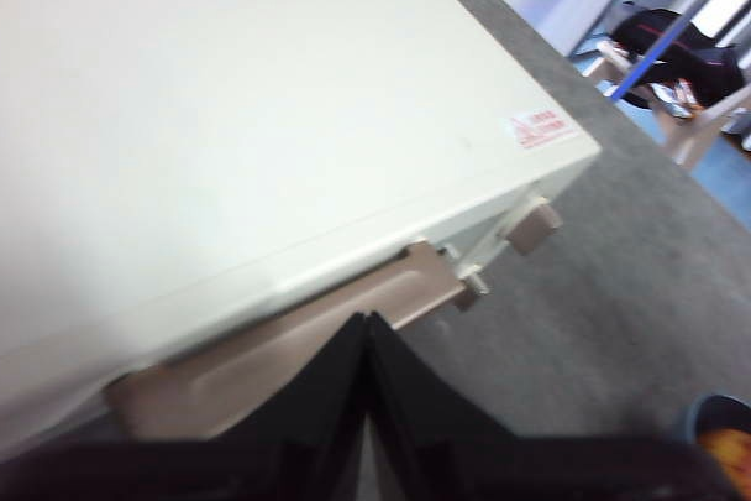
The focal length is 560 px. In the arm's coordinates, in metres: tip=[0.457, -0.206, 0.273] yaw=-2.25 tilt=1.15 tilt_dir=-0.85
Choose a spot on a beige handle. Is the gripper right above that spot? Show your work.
Beige handle: pixel (271, 353)
Going straight down, the gripper lands at: (305, 438)
Offset right in the picture ≈ -0.010 m
Offset up in the picture ≈ 0.032 m
Picture right, in the arm's axes = (cos(yaw), sin(yaw)) = (cos(-2.25), sin(-2.25)) = (-0.628, -0.778)
Picture up, in the arm's axes = (-sin(yaw), cos(yaw)) = (0.778, -0.628)
Move = offset right × picture right + offset up × picture up = -0.010 × (-0.628, -0.778) + 0.032 × (0.778, -0.628) = (0.031, -0.012) m
Target = tip + move = (0.457, -0.206) + (0.031, -0.012) = (0.488, -0.218) m
Distance to move = √(0.031² + (-0.012)²) = 0.033 m
Lined up (within 0.02 m)? 0.033 ≥ 0.02, so no
